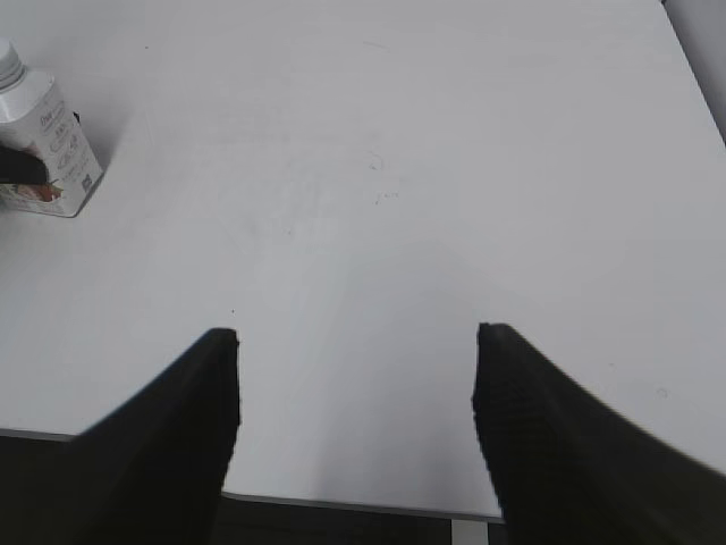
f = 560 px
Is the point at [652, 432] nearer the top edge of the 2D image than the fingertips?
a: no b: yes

a

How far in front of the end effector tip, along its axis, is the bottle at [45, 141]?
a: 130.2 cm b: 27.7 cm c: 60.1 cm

b

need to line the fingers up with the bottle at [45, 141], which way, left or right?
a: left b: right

a

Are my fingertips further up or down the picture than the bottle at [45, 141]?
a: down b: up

a

